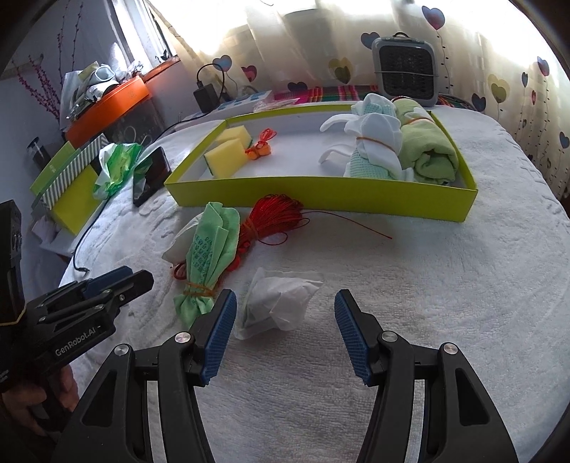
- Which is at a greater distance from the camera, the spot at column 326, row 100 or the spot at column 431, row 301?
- the spot at column 326, row 100
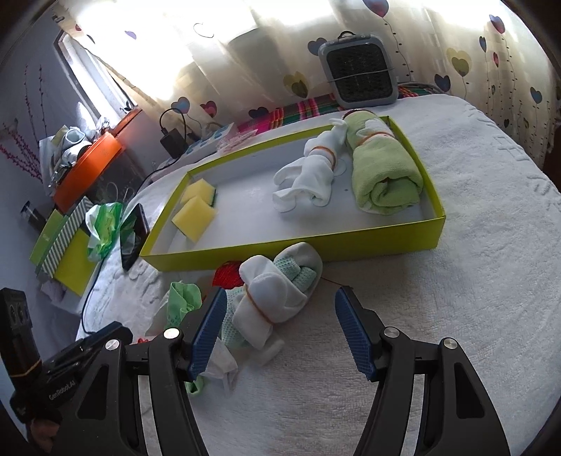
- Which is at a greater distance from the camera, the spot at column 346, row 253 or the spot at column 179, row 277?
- the spot at column 179, row 277
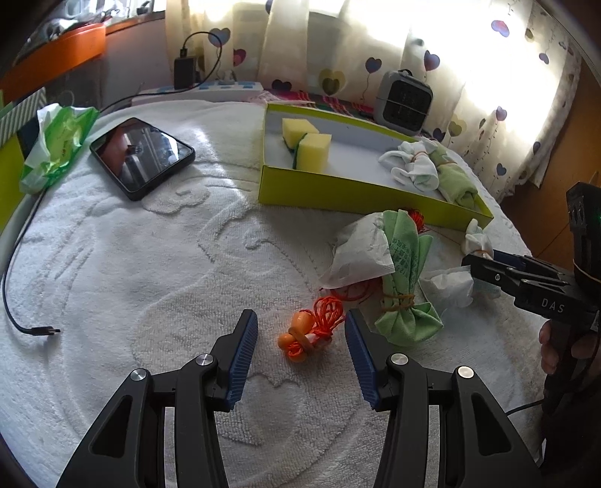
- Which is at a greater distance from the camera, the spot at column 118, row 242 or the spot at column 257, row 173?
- the spot at column 257, row 173
